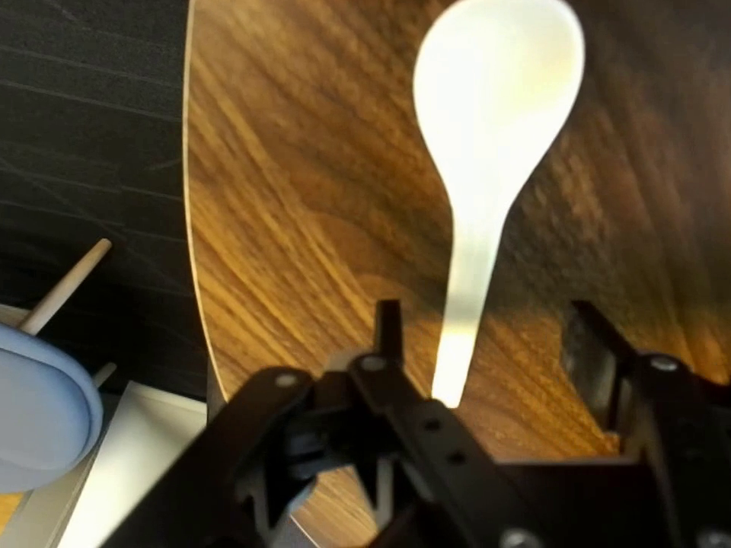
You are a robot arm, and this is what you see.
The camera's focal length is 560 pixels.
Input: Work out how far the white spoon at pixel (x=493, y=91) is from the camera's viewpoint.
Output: The camera's distance to the white spoon at pixel (x=493, y=91) comes out to 13.5 cm.
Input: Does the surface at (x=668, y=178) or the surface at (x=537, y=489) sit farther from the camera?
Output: Of the surface at (x=668, y=178) and the surface at (x=537, y=489), the one with the larger depth is the surface at (x=668, y=178).
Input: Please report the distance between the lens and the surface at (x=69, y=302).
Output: From the viewpoint of this photo, the surface at (x=69, y=302) is 173.8 cm away.
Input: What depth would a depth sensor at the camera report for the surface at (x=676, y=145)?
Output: The scene depth at the surface at (x=676, y=145) is 14.3 cm.
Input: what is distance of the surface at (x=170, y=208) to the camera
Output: The camera is separated from the surface at (x=170, y=208) by 148.0 cm.
